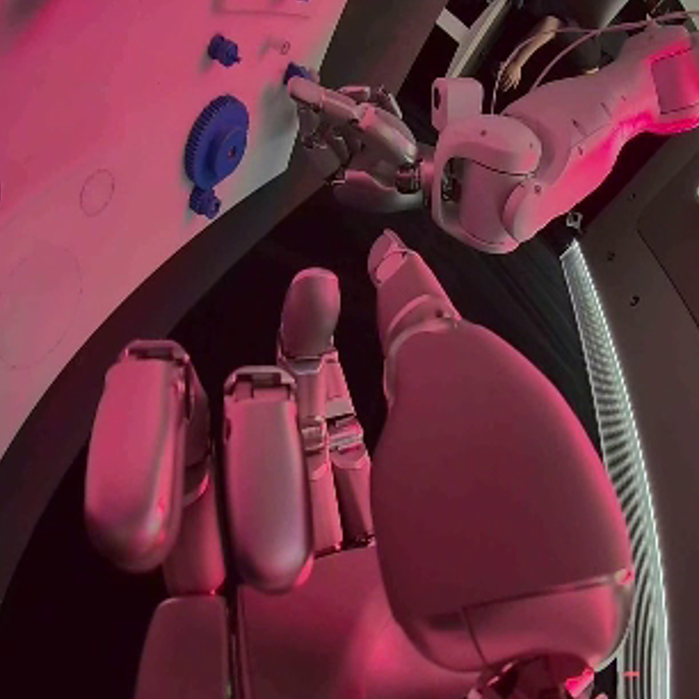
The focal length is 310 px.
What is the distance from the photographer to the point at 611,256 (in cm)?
181.0

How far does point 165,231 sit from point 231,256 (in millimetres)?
168

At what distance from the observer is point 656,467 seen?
92.6 centimetres

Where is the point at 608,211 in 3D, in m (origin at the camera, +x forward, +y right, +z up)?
(2.038, 2.300, 1.052)

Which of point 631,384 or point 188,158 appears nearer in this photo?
point 188,158

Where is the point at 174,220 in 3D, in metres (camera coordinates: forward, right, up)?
(0.224, -0.143, 0.083)

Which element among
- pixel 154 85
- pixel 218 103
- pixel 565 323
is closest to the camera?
pixel 154 85

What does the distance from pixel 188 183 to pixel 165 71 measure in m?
0.087

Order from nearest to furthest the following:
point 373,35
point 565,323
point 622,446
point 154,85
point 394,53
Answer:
1. point 154,85
2. point 373,35
3. point 394,53
4. point 622,446
5. point 565,323

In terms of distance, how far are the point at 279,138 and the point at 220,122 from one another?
13.1 cm

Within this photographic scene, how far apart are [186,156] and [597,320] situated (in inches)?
94.19

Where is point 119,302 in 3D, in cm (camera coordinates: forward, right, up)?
(20.5, -17.9, 3.0)

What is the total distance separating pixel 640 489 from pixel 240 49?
5.800 ft

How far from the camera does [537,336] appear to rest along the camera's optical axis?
1.459 meters

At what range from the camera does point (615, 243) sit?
1.820 m

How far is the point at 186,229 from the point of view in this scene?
24.6 cm

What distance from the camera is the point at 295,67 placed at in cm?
23.4

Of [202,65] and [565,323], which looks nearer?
[202,65]

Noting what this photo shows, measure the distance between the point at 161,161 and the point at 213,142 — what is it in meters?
0.040

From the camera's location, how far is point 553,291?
6.302 ft

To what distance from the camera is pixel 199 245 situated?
0.972ft

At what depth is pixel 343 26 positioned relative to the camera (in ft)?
0.855
